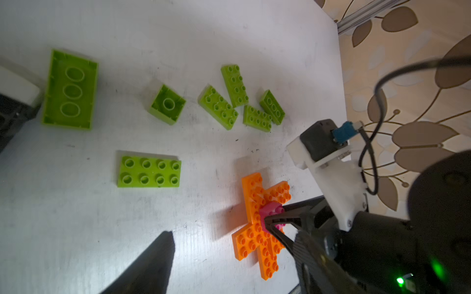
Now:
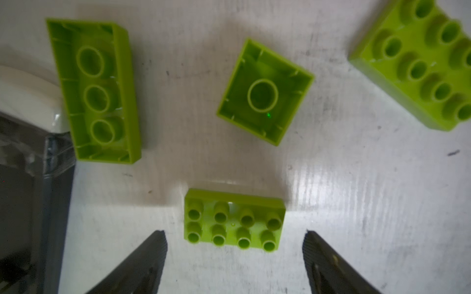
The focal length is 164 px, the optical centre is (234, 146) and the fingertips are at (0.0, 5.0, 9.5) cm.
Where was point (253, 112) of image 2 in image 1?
[165, 109]
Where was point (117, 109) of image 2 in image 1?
[87, 99]
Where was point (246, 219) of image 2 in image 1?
[162, 166]
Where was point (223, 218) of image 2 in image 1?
[149, 165]
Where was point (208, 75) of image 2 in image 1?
[139, 96]
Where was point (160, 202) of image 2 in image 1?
[99, 161]
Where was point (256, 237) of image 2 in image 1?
[167, 178]
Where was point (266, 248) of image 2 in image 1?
[173, 182]
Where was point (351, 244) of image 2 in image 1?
[214, 184]
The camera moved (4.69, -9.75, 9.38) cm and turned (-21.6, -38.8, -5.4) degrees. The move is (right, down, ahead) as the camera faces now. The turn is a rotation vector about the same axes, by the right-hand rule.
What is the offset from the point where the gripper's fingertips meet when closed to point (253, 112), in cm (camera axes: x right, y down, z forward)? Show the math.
Same point in image 1: (165, 109)
Lens distortion: small
Without the rotation = (165, 109) rotated by (21.6, 38.8, 5.4) degrees = (288, 33)
Shift in y = 33 - 112 = -79 px
Pixels from centre = 33 - 146 = -113 px
Depth = (focal length * move down - pixels from centre * move ahead) / shift = (164 * (-9.75) - (-113) * 9.38) / (-79) = (-1599 - (-1059.94)) / (-79) = -539.06 / (-79) = 6.8 cm
Right of the camera = (x - centre x) * depth / focal length = (253 - 234) * 6.8 / 164 = 0.8 cm
Down from the camera = (y - centre y) * depth / focal length = (112 - 146) * 6.8 / 164 = -1.4 cm
Offset = (right, down, depth) - fingertips = (0.8, -1.4, 6.8) - (0.0, 5.0, 9.5) = (0.8, -6.4, -2.7) cm
Would the fingertips close on that exact spot? no
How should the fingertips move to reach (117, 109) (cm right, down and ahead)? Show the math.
Same point in image 1: (87, 99)
Lens distortion: small
Without the rotation = (87, 99) rotated by (21.6, 38.8, 5.4) degrees = (222, 37)
Shift in x = 222 - 117 = 105 px
Pixels from centre = 222 - 234 = -12 px
Depth = (focal length * move right - pixels from centre * move ahead) / shift = (164 * 4.69 - (-12) * 9.38) / 105 = (769.16 - (-112.56)) / 105 = 881.72 / 105 = 8.4 cm
Right of the camera = (x - centre x) * depth / focal length = (117 - 234) * 8.4 / 164 = -6.0 cm
Down from the camera = (y - centre y) * depth / focal length = (109 - 146) * 8.4 / 164 = -1.9 cm
Offset = (right, down, depth) - fingertips = (-6.0, -1.9, 8.4) - (0.0, 5.0, 9.5) = (-6.0, -6.9, -1.1) cm
Would the fingertips close on that exact spot? no
